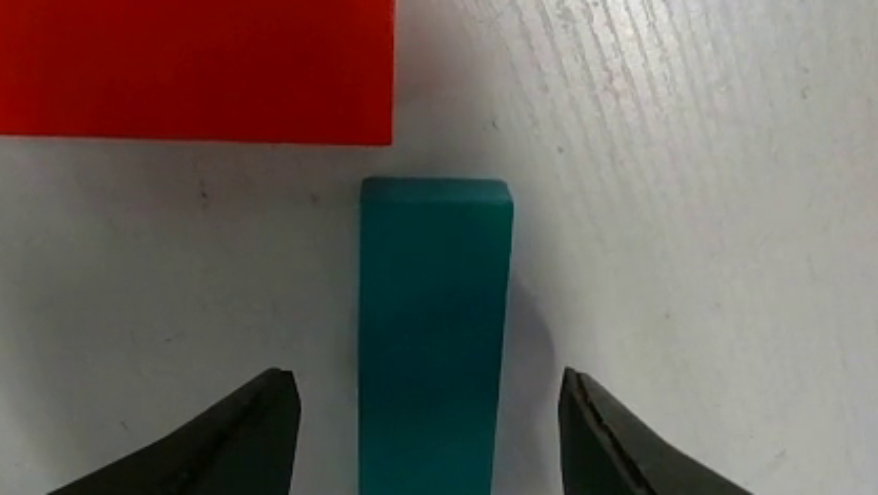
In this picture, how far from the camera is the teal bar at pixel [434, 239]? (in inches) Roughly is fine. Digits only.
=> 5
